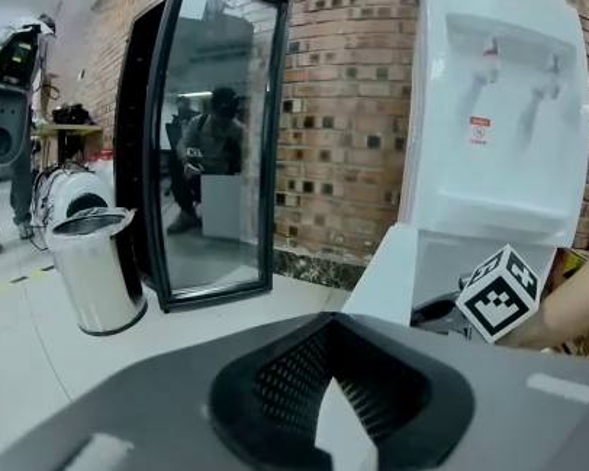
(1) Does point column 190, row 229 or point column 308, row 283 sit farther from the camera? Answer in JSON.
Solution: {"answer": "point column 308, row 283"}
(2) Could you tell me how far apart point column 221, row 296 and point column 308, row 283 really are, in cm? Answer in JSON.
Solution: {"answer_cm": 33.4}
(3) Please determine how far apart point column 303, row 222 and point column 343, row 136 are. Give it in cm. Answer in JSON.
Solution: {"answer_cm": 35.5}
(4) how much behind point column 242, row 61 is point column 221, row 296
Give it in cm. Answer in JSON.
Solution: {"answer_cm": 18.9}
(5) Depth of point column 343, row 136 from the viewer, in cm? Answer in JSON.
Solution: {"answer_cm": 68.7}
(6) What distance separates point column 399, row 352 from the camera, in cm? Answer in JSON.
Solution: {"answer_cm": 6.8}
